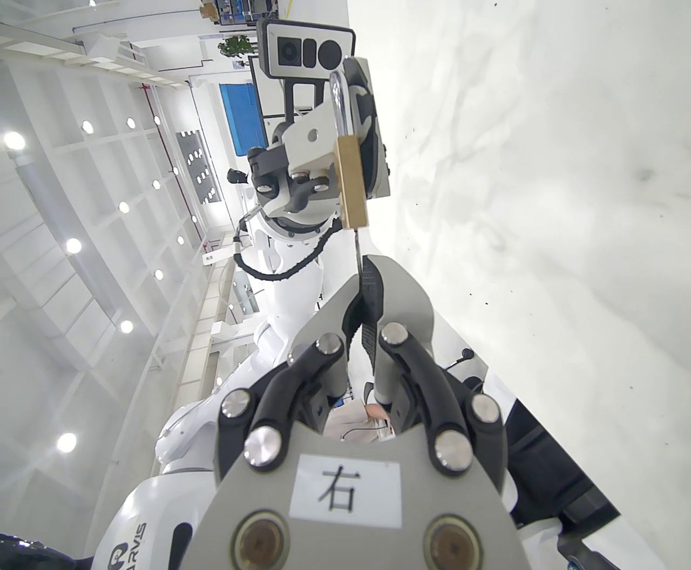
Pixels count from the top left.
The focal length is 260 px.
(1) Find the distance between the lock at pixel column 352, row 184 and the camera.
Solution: Approximately 0.120 metres.
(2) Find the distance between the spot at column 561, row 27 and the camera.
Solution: Approximately 0.149 metres.
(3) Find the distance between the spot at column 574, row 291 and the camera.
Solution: Approximately 0.185 metres.
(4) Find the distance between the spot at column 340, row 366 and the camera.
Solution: Approximately 0.097 metres.
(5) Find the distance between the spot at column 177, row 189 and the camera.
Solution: Approximately 6.649 metres.
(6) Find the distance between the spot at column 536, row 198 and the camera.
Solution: Approximately 0.201 metres.
